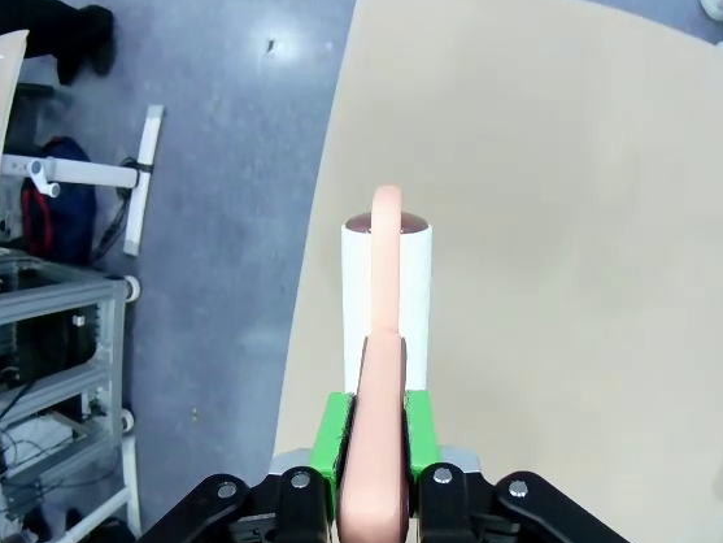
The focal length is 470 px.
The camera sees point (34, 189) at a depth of 128.9cm.
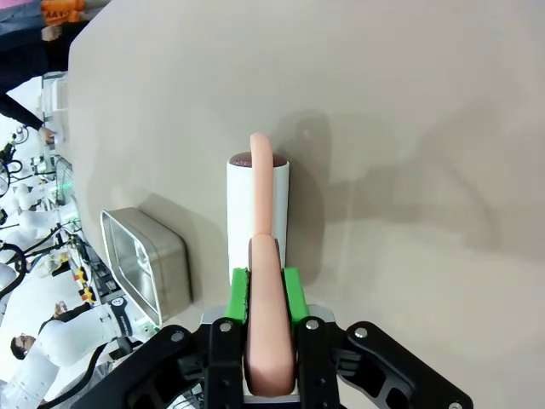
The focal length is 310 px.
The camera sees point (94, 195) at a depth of 64.2cm.
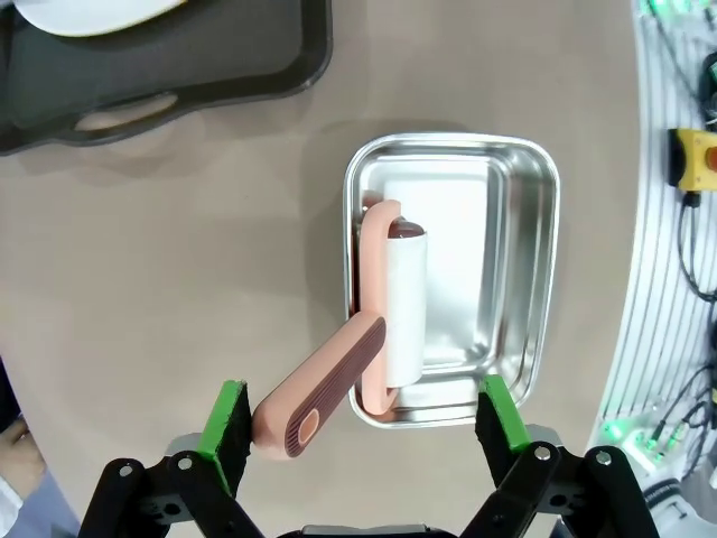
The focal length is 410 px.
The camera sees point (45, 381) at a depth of 29.7cm.
